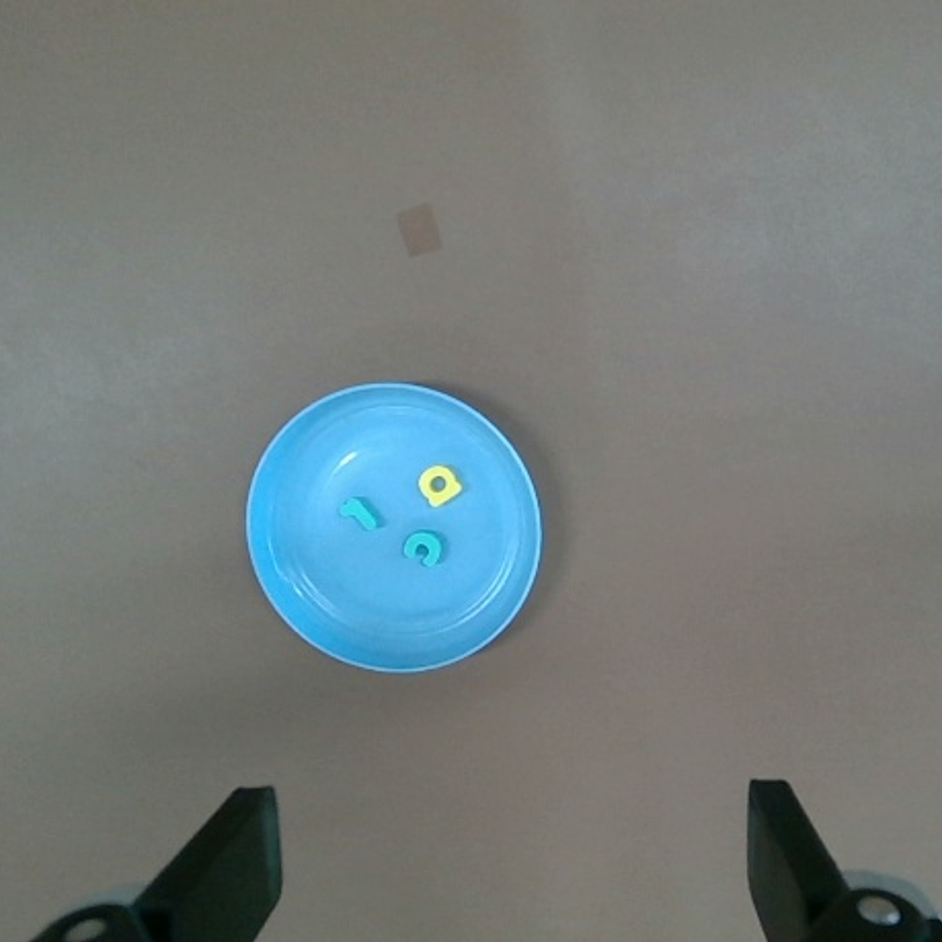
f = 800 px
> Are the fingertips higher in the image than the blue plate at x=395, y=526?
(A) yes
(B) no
B
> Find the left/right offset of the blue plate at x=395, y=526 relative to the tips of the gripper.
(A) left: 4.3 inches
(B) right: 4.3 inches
A
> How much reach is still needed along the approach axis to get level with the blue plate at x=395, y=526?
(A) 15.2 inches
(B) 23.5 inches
A
